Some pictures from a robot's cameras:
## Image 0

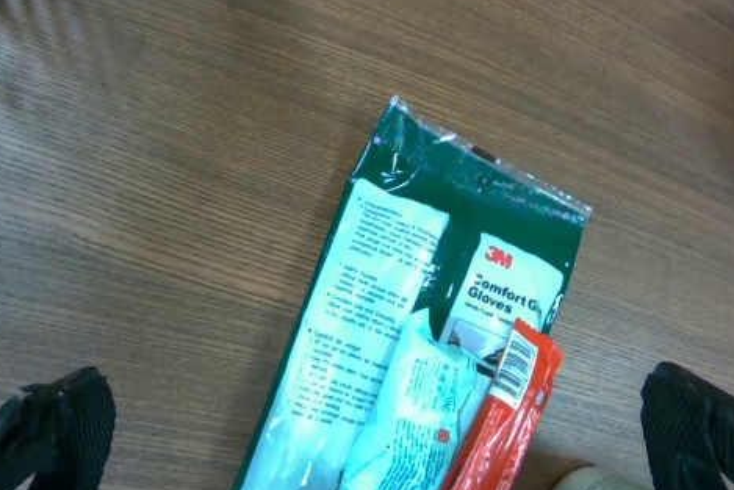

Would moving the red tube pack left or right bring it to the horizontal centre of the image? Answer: Left
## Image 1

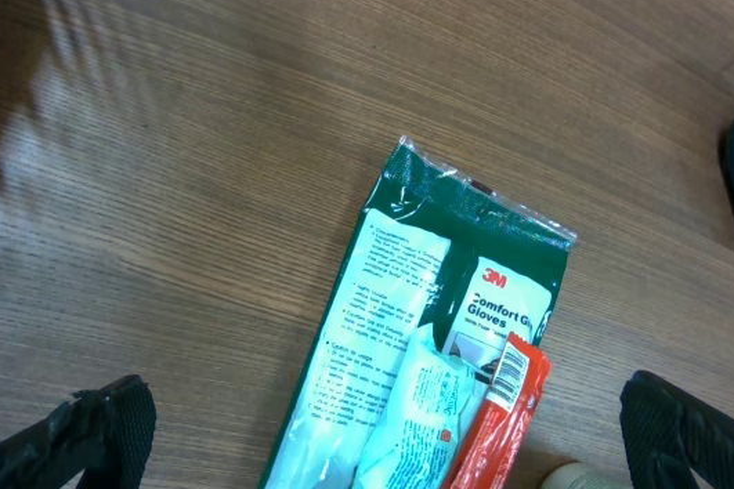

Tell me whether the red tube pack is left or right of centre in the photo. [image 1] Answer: Right
